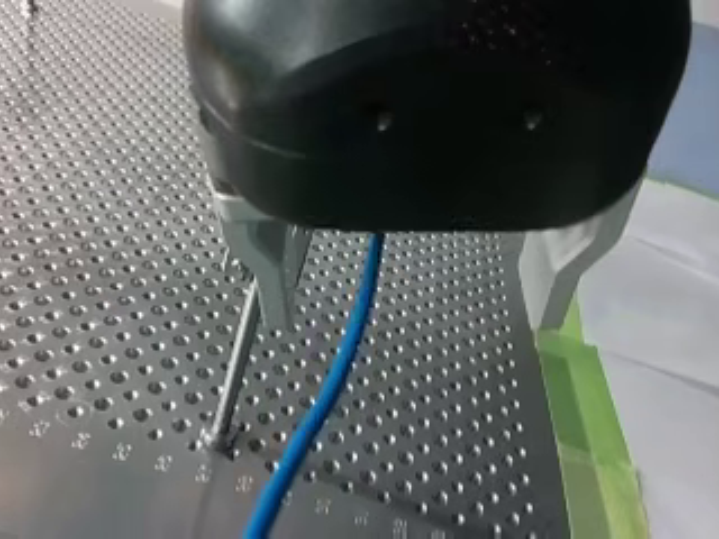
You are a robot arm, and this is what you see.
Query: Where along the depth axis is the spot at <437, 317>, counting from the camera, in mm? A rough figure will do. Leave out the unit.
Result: 488
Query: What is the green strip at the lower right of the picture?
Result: Green tape
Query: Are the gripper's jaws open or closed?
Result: Open, with a wide gap
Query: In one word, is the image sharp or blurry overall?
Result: Blurry
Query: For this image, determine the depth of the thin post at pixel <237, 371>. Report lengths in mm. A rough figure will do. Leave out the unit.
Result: 318
